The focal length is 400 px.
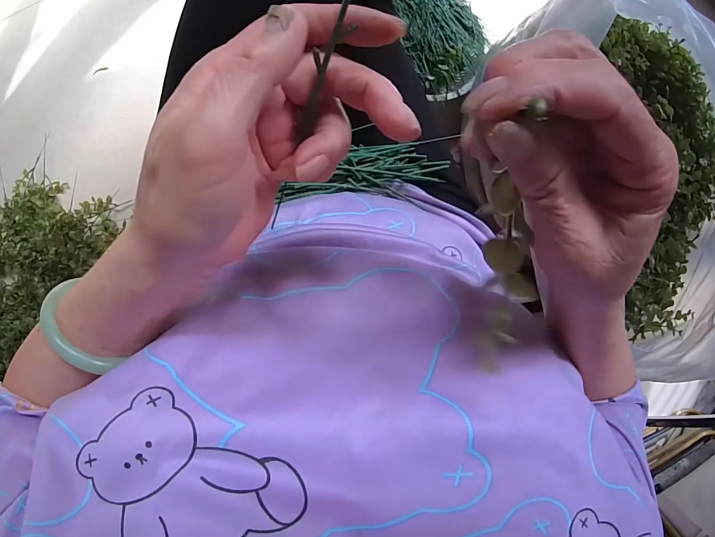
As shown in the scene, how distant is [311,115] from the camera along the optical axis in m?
0.154

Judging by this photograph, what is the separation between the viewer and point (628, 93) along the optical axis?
0.282 feet

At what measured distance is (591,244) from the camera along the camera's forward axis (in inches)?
4.76

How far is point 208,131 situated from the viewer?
0.353ft

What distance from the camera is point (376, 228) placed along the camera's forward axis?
0.281m

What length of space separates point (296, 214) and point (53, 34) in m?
0.897

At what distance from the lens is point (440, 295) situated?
23.0 cm

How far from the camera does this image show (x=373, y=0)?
9.94 inches

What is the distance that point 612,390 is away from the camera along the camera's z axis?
9.67 inches

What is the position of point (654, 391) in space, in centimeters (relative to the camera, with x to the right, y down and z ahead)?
(95.0, 36.8, 94.6)

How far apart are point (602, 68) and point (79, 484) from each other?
25.0 cm

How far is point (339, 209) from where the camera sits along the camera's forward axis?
28.1cm

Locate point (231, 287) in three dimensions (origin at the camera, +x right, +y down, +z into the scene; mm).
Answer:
(-70, 11, 214)

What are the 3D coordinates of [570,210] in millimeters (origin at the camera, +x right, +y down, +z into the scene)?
(70, -18, 115)

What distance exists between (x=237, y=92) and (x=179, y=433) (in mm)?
135
